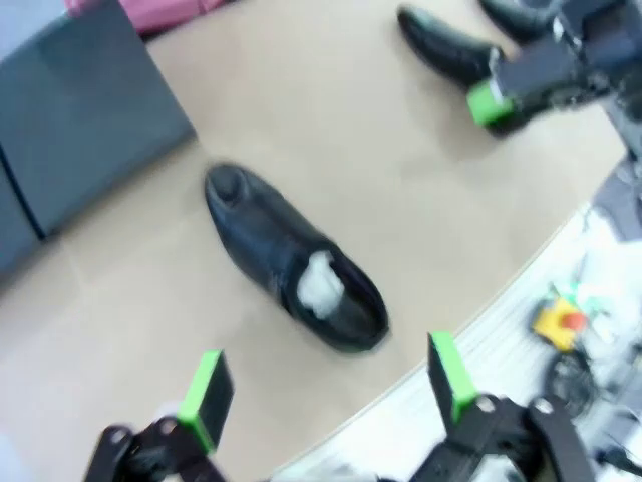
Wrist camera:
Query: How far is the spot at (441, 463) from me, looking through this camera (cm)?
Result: It's 7.1 cm away.
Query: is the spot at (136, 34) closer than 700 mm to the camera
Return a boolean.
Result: true
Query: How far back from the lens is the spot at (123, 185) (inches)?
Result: It's 16.1 in away.
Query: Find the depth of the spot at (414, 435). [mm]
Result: Roughly 547 mm from the viewpoint.
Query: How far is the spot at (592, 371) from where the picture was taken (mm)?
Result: Roughly 579 mm from the viewpoint.
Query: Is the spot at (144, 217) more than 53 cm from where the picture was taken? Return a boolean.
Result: false
